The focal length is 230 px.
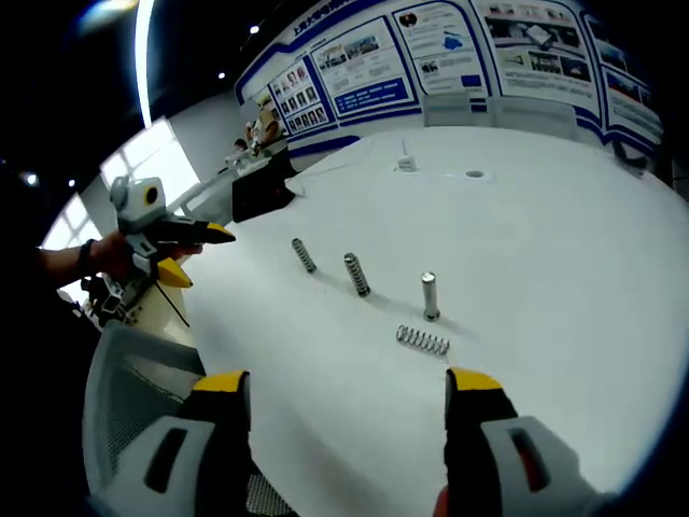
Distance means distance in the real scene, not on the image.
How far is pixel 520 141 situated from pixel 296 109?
10.686 ft

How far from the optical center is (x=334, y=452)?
5.62 inches

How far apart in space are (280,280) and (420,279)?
0.702 ft

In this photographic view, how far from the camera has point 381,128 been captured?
2.237m

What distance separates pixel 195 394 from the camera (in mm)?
66

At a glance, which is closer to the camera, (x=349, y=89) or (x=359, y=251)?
(x=359, y=251)

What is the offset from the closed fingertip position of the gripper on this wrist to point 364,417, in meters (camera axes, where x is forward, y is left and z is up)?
(0.037, -0.010, -0.067)

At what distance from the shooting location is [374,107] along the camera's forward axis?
2.067 metres

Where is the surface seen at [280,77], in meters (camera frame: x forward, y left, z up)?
(2.371, 1.009, 2.823)

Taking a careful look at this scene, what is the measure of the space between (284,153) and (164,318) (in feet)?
7.798

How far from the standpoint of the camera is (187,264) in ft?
1.965

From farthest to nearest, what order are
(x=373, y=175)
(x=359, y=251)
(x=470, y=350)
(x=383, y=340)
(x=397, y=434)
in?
(x=373, y=175) → (x=359, y=251) → (x=383, y=340) → (x=470, y=350) → (x=397, y=434)

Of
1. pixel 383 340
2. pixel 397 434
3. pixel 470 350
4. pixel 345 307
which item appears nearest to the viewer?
pixel 397 434

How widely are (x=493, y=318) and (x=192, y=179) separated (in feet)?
15.466

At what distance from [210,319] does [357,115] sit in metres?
2.746

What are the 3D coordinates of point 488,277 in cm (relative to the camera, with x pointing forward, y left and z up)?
(22.2, -15.8, -1.2)

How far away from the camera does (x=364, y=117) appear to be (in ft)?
7.393

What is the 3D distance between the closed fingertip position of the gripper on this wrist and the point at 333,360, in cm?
9.8

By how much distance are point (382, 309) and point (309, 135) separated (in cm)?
350.6

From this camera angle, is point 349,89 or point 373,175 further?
point 349,89

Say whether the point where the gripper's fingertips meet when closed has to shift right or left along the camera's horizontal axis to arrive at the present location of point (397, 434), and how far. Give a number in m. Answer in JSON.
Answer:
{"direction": "right", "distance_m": 0.036}

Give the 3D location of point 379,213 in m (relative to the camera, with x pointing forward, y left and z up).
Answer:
(0.399, -0.056, 0.096)

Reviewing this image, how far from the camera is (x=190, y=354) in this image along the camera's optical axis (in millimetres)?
283

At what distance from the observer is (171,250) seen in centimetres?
25.3

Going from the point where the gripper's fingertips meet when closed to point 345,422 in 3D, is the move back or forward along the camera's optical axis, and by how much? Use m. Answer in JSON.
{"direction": "forward", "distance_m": 0.038}

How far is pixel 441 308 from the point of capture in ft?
0.714

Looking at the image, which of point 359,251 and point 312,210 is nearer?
point 359,251
